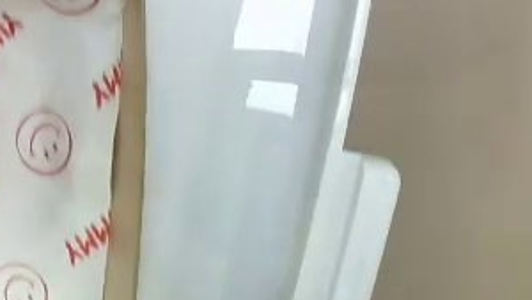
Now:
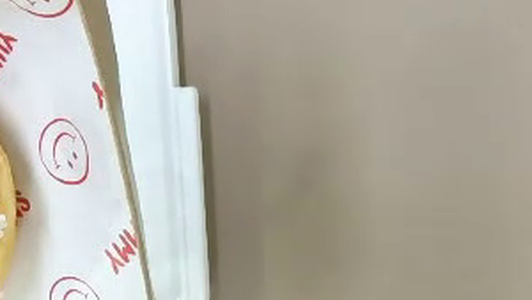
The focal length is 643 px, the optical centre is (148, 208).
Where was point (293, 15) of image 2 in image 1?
out of view
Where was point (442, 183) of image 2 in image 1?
out of view
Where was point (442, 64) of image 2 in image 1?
out of view
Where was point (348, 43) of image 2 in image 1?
out of view
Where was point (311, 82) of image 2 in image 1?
out of view
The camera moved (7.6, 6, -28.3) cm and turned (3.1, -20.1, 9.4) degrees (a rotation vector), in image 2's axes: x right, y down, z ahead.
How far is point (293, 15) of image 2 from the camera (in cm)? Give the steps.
Match in image 1: out of view, so can't triangulate
Depth: about 39.0 cm
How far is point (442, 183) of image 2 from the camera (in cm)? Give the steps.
Match in image 1: out of view, so can't triangulate
Depth: about 37.4 cm
